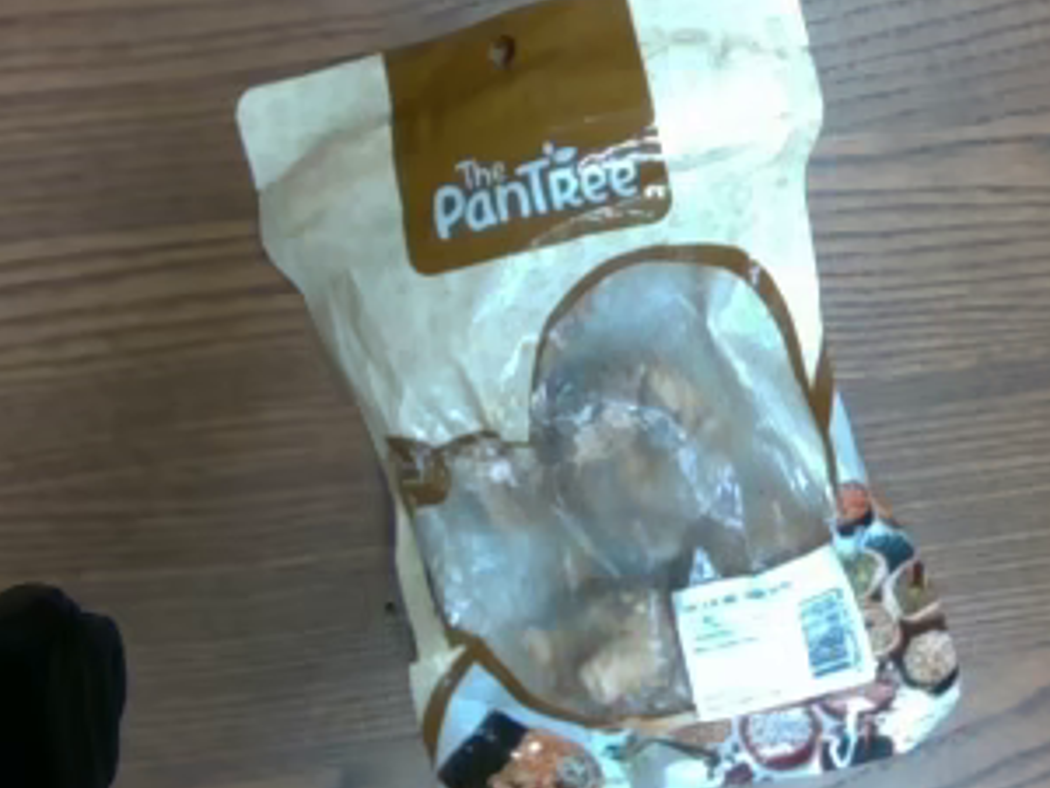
width across the white barcode label near (775, 653): 0.047 m
